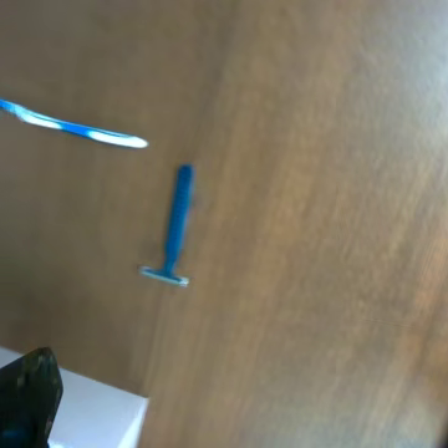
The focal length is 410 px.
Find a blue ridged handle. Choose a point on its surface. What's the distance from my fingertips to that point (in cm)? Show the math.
Where the fingertips would meet: pixel (251, 370), depth ≈ 9.5 cm
Blue ridged handle: pixel (183, 192), depth ≈ 37.4 cm
Ahead = object depth - fingertip depth = 37.4 - 9.5 = 27.9 cm
Right of the fingertips ≈ -6.4 cm
Down from the fingertips ≈ -6.3 cm
Straight-line distance = √(ahead² + right² + down²) = √(27.9² + (-6.4)² + (-6.3)²) = 29.3 cm
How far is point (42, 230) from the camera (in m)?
0.405
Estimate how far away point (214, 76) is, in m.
0.348
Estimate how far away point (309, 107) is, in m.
0.344
